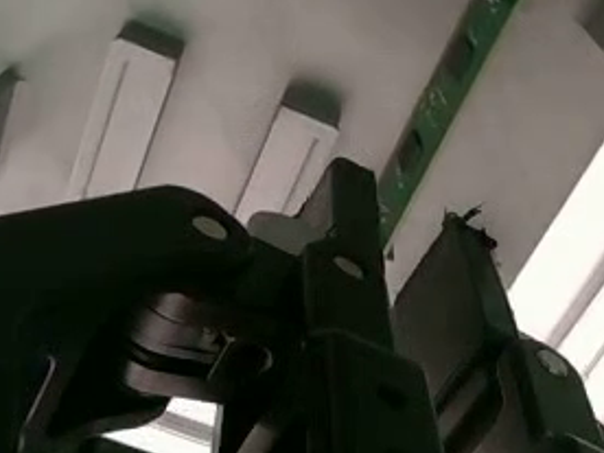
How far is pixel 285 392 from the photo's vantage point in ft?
0.32

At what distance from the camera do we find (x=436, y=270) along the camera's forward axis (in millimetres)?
148

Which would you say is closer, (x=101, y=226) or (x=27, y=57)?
(x=101, y=226)

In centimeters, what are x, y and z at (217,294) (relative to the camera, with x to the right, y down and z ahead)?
(-1.0, 0.8, 10.5)

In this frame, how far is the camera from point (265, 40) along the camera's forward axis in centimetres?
24.1

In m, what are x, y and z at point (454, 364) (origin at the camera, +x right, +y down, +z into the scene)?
(0.022, 0.020, 0.126)

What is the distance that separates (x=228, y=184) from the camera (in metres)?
0.26

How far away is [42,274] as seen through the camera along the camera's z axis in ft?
0.29

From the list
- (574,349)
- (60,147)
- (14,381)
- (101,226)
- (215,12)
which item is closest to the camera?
(14,381)

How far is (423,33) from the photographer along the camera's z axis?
23.7 cm

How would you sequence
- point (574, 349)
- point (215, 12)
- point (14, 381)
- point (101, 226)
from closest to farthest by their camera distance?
point (14, 381) → point (101, 226) → point (215, 12) → point (574, 349)

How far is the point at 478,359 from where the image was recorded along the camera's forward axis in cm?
12.2

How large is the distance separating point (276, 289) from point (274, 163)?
138mm

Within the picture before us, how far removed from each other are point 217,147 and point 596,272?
12.8 cm

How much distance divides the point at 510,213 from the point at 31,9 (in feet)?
0.49

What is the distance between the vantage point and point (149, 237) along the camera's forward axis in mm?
103

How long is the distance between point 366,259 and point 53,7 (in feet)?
0.51

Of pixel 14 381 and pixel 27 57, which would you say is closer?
pixel 14 381

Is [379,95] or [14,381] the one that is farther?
[379,95]

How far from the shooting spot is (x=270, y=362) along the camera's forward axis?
11.0cm

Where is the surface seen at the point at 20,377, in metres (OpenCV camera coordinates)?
(-0.025, 0.013, 0.076)

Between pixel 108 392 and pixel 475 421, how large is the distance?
0.164ft
